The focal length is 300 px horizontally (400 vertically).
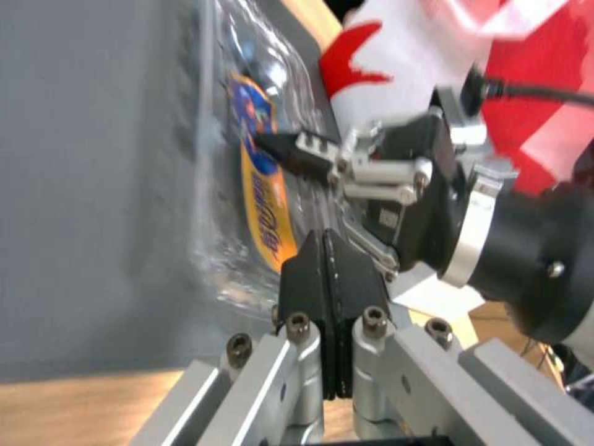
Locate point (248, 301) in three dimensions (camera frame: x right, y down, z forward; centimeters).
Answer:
(-2.4, 3.0, 16.0)

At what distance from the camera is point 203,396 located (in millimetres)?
68

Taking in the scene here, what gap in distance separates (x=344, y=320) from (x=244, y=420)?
0.041m

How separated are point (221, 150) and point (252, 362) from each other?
0.432ft

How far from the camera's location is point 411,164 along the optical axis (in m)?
0.150

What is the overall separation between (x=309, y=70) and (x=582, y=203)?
278 millimetres

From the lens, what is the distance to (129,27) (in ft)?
0.548

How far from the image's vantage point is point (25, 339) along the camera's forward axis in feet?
0.290

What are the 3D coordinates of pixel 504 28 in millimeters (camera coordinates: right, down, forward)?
(176, -125, 249)

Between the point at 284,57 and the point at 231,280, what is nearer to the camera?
the point at 231,280

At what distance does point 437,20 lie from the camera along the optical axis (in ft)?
0.964

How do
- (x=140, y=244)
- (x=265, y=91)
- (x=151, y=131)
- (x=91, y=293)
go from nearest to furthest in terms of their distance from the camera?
(x=91, y=293) < (x=140, y=244) < (x=151, y=131) < (x=265, y=91)

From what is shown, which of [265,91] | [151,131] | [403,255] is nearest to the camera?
[151,131]

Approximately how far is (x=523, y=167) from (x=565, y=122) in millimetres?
34

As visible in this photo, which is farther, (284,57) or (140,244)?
(284,57)

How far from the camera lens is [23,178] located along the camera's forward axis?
0.339 feet

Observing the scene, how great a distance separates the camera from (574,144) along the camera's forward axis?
0.709 feet

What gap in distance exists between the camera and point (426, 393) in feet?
0.213

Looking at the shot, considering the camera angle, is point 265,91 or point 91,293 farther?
point 265,91

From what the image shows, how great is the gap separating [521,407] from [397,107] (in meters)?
0.289

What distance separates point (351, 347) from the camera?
94 mm

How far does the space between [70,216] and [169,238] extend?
38mm

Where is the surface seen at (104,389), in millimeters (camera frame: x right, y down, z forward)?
(-62, 40, 97)
